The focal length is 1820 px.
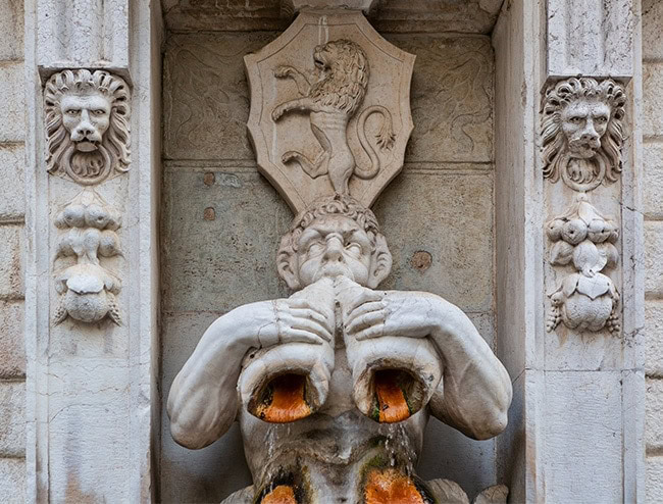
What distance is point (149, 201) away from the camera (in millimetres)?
6426

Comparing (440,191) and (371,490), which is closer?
(371,490)

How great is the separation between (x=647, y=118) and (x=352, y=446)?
1832mm

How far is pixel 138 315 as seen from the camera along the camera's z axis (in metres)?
6.33

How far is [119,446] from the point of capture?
20.4ft

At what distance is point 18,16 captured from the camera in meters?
6.99

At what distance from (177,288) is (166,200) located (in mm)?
353

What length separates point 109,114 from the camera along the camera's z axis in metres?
6.40

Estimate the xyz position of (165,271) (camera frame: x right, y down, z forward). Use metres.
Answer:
(-0.64, 0.08, 7.00)

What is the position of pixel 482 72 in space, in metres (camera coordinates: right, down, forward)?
(0.60, -0.71, 7.23)

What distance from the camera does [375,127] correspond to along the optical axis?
7.06 meters

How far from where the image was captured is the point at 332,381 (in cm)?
618

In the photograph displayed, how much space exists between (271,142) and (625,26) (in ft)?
4.70

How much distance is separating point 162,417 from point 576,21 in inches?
82.2

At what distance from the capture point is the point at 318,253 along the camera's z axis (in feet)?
21.4

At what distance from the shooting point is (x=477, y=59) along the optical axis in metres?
7.24

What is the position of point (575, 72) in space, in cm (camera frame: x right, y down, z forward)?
(86, -63, 643)

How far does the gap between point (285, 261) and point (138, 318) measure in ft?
2.16

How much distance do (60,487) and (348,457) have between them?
38.9 inches
